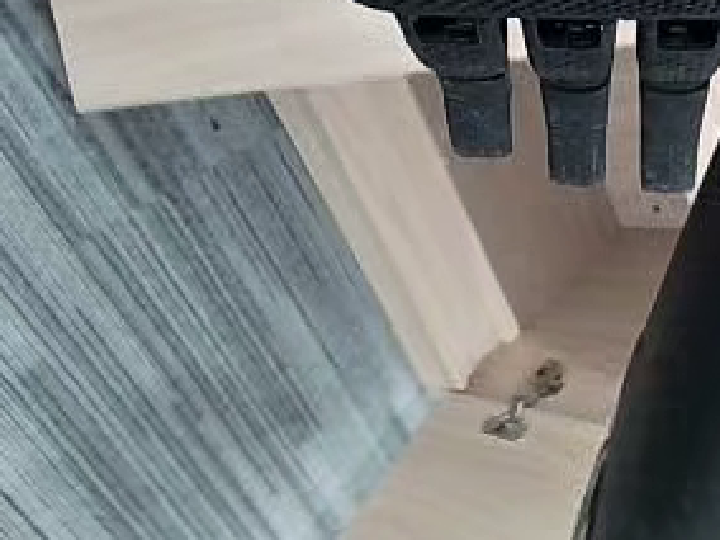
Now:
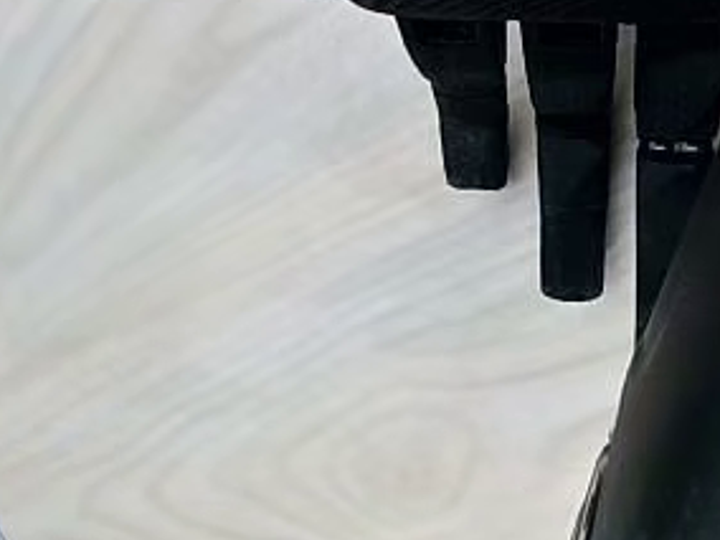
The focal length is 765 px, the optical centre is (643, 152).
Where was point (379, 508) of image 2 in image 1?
out of view
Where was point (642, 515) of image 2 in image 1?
on the gripper
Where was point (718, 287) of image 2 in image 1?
on the gripper
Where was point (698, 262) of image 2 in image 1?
on the gripper
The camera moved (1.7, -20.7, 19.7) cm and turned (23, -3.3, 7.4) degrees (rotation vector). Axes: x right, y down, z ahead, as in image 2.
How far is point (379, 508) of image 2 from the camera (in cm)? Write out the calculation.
Same point in image 1: out of view, so can't triangulate
Depth ≈ 24.7 cm
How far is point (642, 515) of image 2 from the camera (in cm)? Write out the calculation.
Same point in image 1: it moves with the camera, so can't triangulate
Depth ≈ 7.0 cm
